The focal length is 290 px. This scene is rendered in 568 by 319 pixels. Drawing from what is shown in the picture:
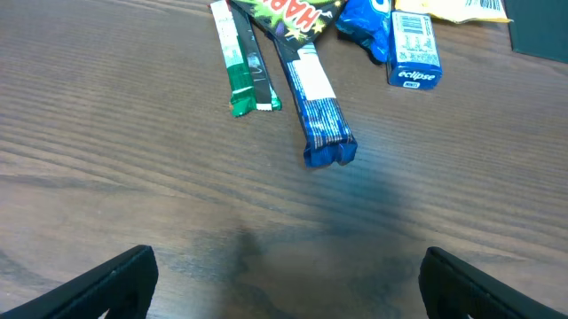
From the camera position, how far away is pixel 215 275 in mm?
167

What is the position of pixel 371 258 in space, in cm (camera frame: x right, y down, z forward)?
(5.2, 6.1, 17.6)

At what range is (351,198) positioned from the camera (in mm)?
195

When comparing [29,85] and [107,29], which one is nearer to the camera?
[29,85]

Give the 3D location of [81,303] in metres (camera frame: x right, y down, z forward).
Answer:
(-0.045, 0.032, 0.063)

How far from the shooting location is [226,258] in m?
0.172

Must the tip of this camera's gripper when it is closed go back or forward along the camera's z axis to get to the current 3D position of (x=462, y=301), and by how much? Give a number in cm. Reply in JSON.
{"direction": "back", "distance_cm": 2.2}

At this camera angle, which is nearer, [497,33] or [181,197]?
[181,197]

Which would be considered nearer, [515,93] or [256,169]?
[256,169]

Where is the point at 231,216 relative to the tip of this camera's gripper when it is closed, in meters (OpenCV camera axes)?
(-0.034, 0.003, 0.089)

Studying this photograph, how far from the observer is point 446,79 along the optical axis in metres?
0.254

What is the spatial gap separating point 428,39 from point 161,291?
0.275 metres

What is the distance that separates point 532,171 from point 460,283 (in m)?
0.197

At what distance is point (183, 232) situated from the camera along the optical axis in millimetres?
178

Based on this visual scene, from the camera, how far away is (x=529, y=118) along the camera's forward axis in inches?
9.35

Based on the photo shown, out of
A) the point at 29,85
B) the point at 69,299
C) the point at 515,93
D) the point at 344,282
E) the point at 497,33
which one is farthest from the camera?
the point at 497,33

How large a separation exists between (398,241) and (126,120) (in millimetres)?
210

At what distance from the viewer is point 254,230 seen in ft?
0.593

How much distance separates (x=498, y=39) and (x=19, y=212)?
16.65 inches

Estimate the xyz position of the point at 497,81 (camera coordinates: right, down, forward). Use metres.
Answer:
(0.190, -0.071, 0.257)

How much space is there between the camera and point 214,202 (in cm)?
18.9

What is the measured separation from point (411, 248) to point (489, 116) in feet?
0.459

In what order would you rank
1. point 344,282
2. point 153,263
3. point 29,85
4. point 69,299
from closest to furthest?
1. point 69,299
2. point 153,263
3. point 344,282
4. point 29,85

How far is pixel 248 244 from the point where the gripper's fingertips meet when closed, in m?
0.086

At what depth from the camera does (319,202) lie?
19.2 centimetres

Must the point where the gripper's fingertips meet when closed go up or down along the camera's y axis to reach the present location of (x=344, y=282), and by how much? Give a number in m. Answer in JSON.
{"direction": "down", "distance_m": 0.038}

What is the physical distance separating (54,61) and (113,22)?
0.063 metres
